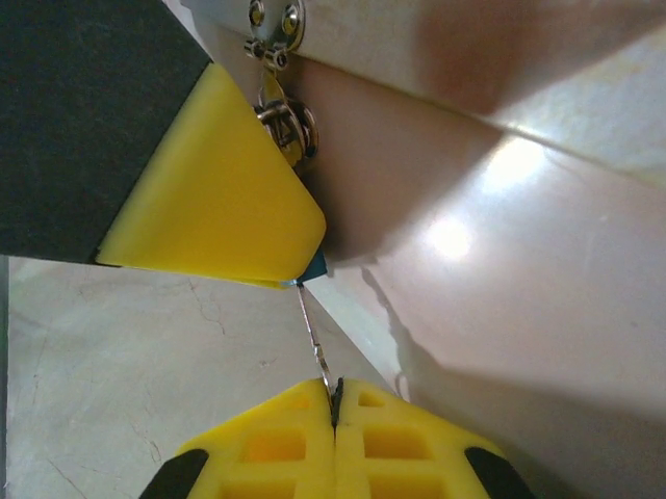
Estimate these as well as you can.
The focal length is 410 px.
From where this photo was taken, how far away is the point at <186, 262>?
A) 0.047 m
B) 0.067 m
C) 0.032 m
B
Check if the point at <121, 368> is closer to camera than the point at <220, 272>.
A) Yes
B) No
B
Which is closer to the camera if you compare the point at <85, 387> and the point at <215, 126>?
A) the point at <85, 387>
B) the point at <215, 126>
B
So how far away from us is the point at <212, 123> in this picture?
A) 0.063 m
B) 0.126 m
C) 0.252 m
A
